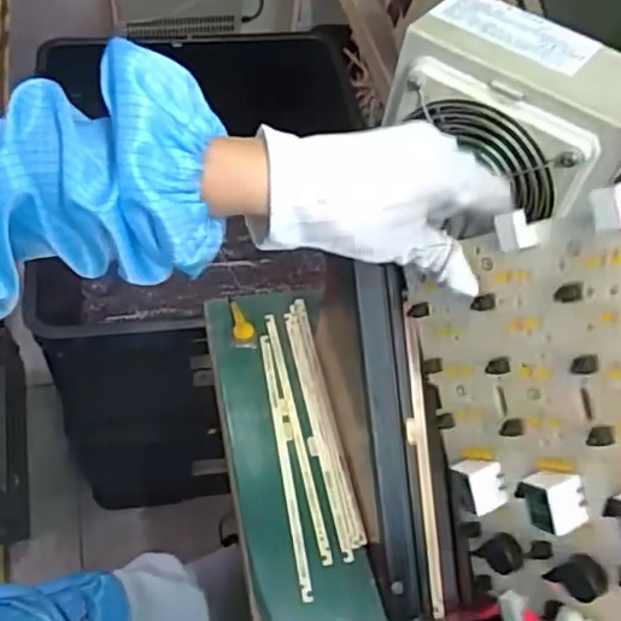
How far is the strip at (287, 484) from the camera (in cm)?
52.3
